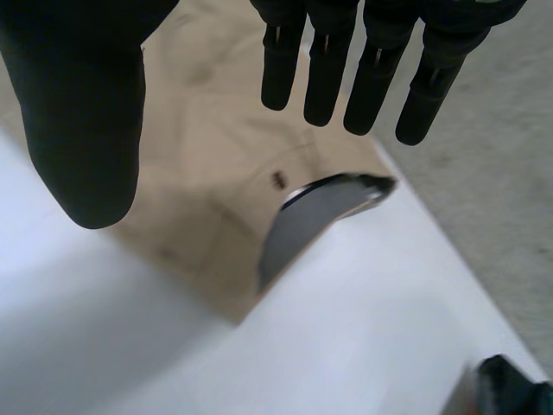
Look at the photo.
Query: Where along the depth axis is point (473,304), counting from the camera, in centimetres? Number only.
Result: 50.8
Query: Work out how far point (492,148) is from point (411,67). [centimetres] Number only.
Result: 19.4
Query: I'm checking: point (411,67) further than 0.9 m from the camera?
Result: no
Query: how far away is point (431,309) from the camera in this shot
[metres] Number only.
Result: 0.410
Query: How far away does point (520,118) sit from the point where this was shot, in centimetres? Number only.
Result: 51.2
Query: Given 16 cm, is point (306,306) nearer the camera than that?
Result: no
